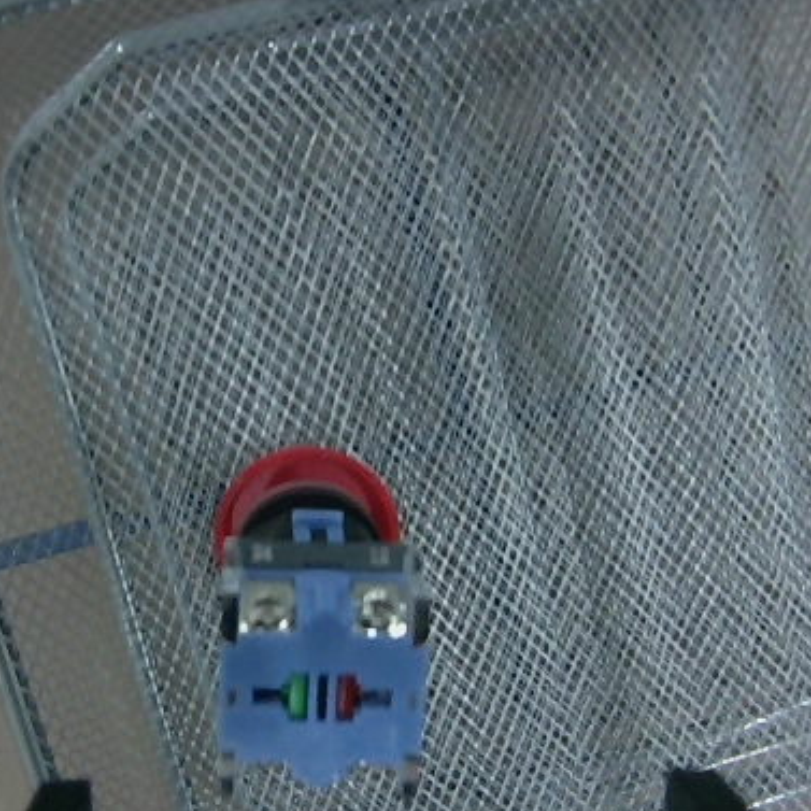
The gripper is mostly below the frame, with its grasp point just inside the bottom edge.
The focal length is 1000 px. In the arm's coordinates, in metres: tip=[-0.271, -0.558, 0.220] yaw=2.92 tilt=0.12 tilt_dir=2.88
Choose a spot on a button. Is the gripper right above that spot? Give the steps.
Button: pixel (317, 648)
Going straight down, the gripper lands at: (323, 680)
Gap right in the image ~ -0.002 m
Gap up in the image ~ 0.007 m
Image right, in the arm's axes = (cos(yaw), sin(yaw)) = (cos(2.92), sin(2.92)) = (-0.976, 0.220)
Image up, in the arm's axes = (-sin(yaw), cos(yaw)) = (-0.220, -0.976)
Move = gap right * image right + gap up * image up = -0.002 * (-0.976, 0.220) + 0.007 * (-0.220, -0.976) = (0.000, -0.007) m
Goal = tip + move = (-0.271, -0.558) + (0.000, -0.007) = (-0.271, -0.565) m
Length of the move = sqrt(0.000**2 + (-0.007)**2) = 0.007 m
Lined up (within 0.02 m)? 0.007 < 0.02, so yes
